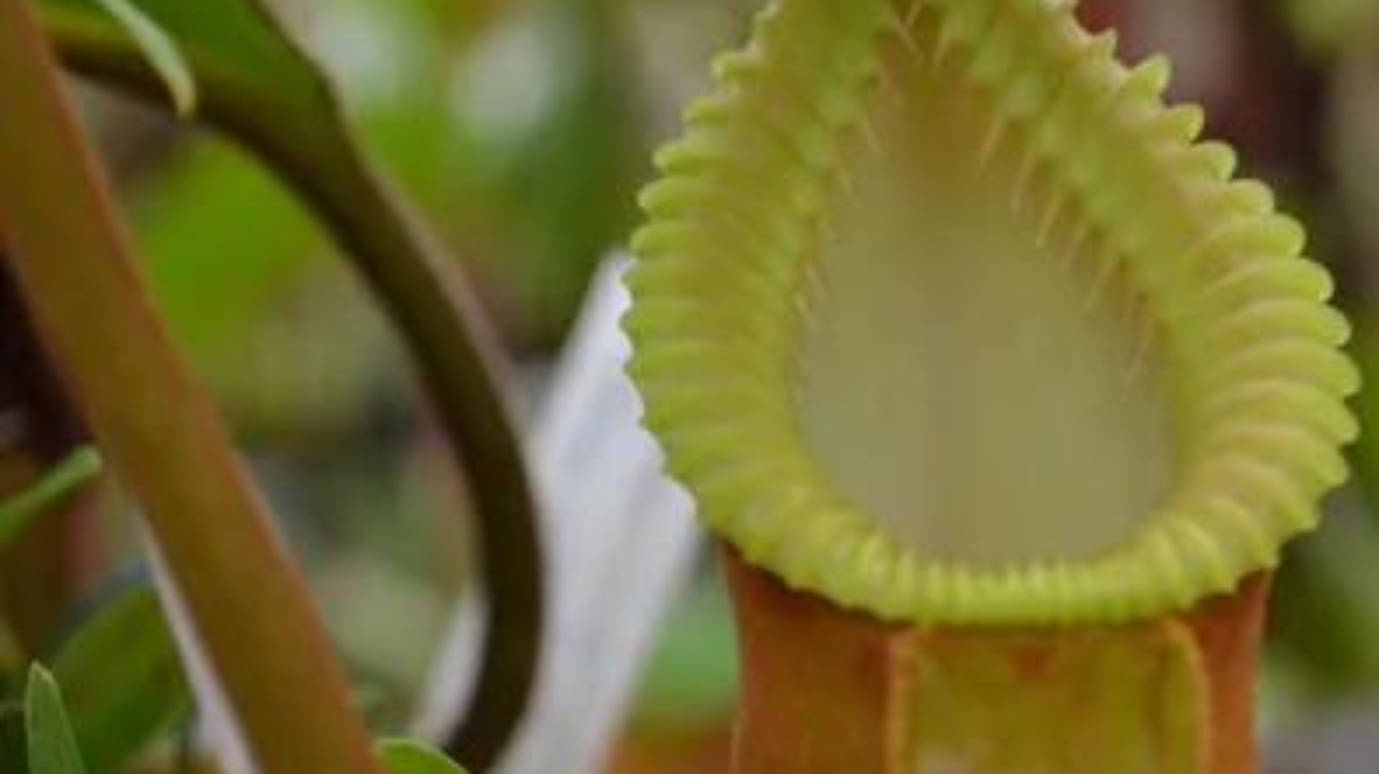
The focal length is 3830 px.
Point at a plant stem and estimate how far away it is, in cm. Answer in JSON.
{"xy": [425, 337], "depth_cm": 34.6}
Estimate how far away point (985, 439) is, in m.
0.293
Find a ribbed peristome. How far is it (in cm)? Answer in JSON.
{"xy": [1079, 208], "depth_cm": 28.2}
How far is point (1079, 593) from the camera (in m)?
0.260
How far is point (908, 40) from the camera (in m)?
0.280
